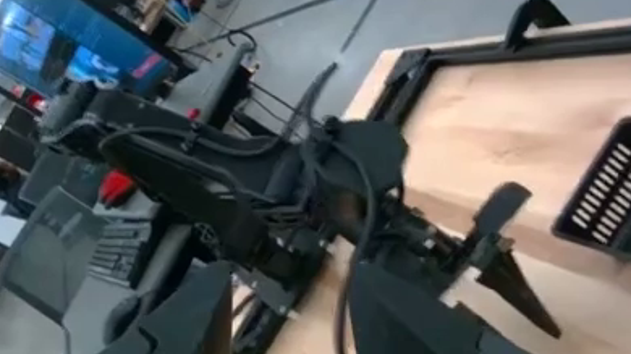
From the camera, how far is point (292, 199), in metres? Approximately 0.46 m
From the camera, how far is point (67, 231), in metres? Approximately 1.74 m
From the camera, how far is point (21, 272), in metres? Approximately 1.70 m
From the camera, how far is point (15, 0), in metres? Approximately 0.90 m
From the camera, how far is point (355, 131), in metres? Approximately 0.41 m
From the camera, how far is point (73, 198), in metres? Approximately 1.77 m
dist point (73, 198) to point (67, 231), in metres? Approximately 0.12 m
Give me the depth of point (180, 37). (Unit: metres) Approximately 4.87 m
